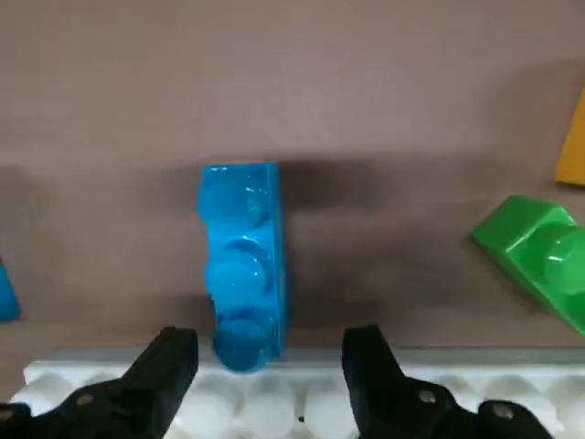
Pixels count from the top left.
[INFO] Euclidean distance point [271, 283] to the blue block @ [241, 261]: 2.4 cm
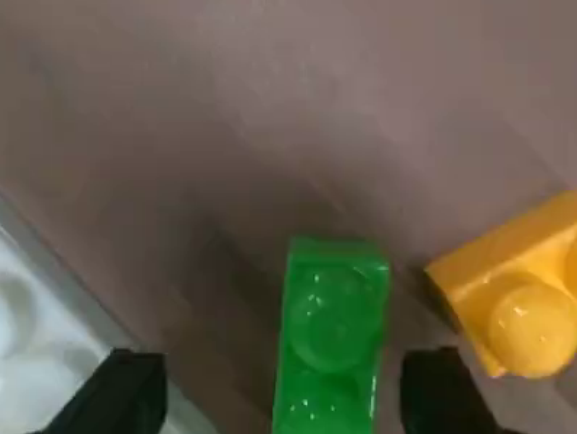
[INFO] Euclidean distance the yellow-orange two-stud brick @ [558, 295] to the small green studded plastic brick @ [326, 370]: 6.6 cm
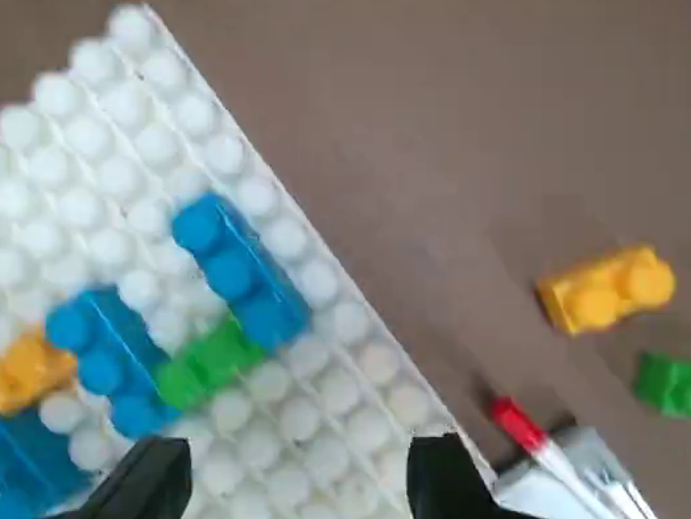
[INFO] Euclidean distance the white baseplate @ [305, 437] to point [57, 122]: 25.4 cm
